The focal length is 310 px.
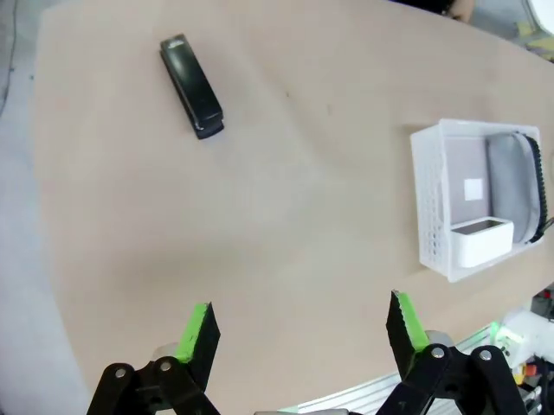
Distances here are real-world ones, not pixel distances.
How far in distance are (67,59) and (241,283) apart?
364mm

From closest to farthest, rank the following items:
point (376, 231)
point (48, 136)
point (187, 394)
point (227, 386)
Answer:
point (187, 394)
point (48, 136)
point (227, 386)
point (376, 231)

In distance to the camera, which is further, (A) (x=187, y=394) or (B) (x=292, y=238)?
(B) (x=292, y=238)

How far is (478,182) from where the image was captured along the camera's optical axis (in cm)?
48.4

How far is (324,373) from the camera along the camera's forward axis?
43.0 cm

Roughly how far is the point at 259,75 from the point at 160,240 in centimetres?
25.7

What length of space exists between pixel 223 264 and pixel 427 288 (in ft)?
1.269

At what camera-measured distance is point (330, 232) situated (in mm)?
438

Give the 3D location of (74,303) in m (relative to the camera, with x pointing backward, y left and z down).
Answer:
(-0.302, 0.224, 0.102)

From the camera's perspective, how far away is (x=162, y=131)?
0.353 m

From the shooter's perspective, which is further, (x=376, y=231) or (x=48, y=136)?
(x=376, y=231)

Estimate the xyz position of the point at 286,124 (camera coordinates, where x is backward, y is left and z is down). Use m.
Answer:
(-0.421, -0.022, -0.125)

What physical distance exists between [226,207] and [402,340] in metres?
0.296

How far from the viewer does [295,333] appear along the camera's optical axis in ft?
1.357

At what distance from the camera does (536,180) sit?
39.3cm

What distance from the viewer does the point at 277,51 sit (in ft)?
1.382

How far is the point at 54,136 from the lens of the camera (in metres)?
0.298

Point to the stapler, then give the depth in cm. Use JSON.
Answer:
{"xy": [192, 86], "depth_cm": 32.4}
